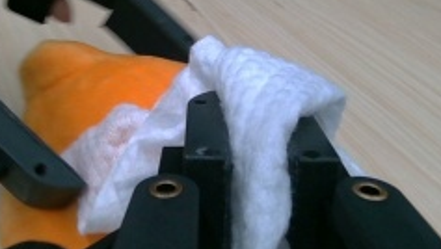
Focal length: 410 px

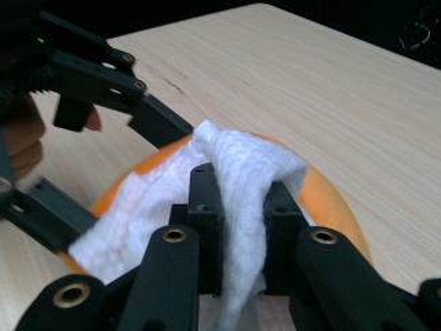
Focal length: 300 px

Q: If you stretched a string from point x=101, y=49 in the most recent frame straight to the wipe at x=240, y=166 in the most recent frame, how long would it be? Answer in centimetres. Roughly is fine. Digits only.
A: 12
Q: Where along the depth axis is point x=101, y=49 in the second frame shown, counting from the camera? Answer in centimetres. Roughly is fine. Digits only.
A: 16
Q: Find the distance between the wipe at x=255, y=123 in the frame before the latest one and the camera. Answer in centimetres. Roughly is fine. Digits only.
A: 9
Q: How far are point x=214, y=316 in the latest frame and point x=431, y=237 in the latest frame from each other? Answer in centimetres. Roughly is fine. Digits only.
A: 23
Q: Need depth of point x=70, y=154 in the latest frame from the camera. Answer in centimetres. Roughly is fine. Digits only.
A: 28
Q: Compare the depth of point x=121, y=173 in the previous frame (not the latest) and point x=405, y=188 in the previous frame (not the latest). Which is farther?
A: point x=405, y=188 in the previous frame (not the latest)
